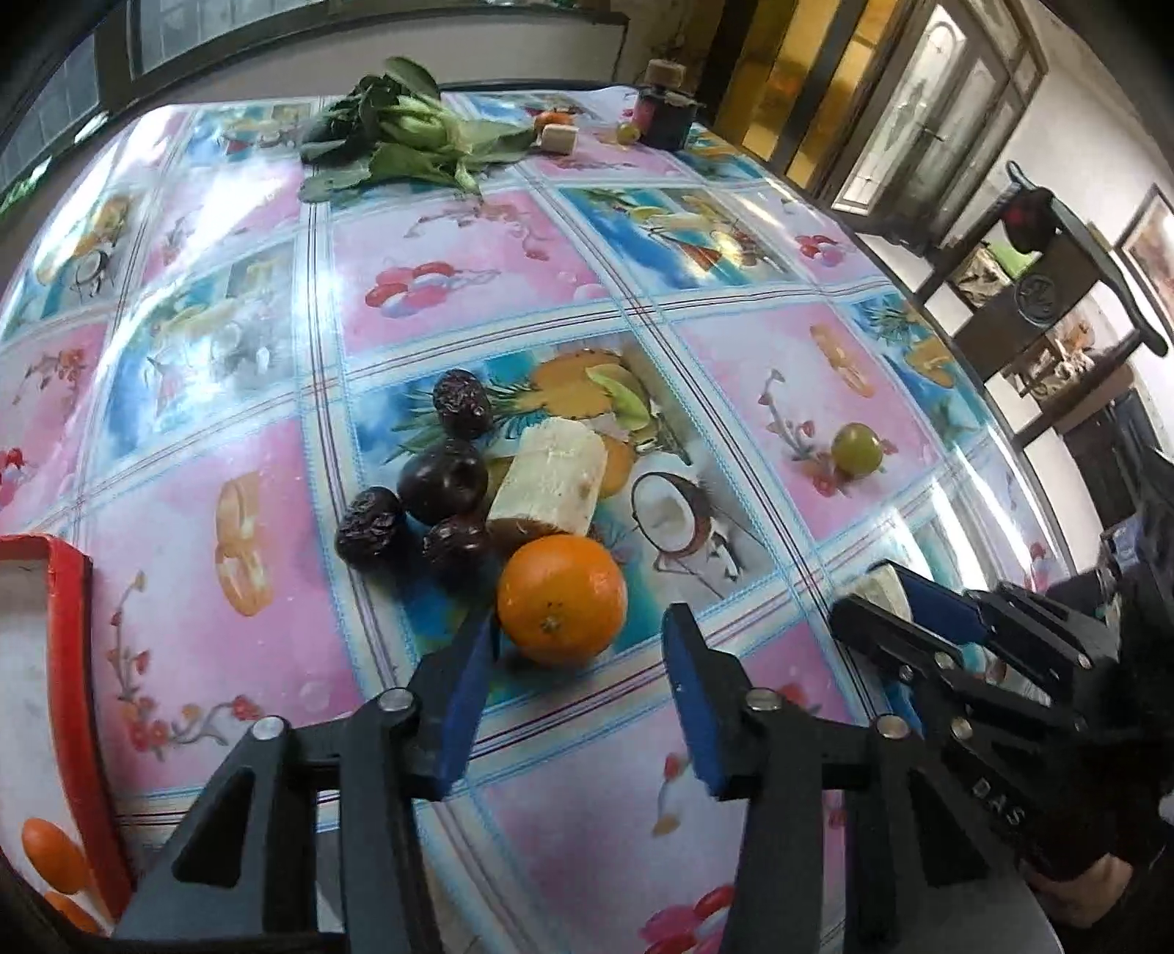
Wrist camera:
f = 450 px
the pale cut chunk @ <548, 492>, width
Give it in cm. ~2.8cm
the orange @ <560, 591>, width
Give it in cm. ~3.4cm
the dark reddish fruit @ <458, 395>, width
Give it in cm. ~1.8cm
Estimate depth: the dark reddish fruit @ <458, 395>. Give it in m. ~0.148m
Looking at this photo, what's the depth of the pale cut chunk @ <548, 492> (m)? ~0.126m
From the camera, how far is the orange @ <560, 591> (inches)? ~4.3in
